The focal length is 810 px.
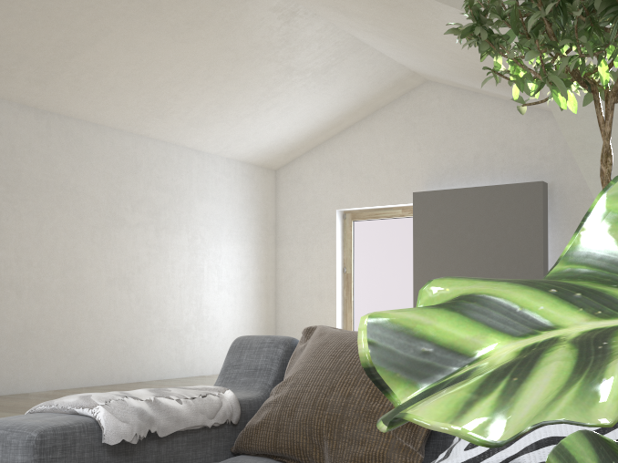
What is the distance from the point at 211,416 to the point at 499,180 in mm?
8237

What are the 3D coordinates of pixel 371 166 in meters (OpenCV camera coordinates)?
(0.82, -0.84, 10.62)

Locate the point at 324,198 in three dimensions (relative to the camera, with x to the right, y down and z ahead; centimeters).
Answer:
(21, -44, 1098)

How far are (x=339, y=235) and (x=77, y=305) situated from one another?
3.85 m

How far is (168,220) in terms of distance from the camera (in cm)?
955

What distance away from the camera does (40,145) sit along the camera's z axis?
319 inches

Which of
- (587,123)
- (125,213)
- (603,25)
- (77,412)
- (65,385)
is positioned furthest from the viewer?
(125,213)

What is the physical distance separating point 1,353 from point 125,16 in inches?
128

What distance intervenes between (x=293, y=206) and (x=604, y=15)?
930 centimetres

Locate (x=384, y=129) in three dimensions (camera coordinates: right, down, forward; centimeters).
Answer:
(98, -131, 1057)

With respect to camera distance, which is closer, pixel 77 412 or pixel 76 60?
pixel 77 412

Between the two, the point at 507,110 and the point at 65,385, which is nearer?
the point at 65,385

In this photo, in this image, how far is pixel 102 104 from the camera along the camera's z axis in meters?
8.42

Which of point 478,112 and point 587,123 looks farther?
point 478,112

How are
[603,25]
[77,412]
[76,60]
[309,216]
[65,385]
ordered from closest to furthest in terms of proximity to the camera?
1. [77,412]
2. [603,25]
3. [76,60]
4. [65,385]
5. [309,216]

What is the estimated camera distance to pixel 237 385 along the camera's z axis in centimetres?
216

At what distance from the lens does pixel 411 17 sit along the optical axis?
664 centimetres

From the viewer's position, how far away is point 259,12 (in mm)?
7770

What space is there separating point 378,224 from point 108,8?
4.85m

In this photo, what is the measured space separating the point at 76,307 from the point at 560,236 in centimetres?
537

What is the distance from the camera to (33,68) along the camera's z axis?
24.6 feet

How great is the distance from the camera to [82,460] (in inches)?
61.7

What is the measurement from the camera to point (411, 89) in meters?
10.4
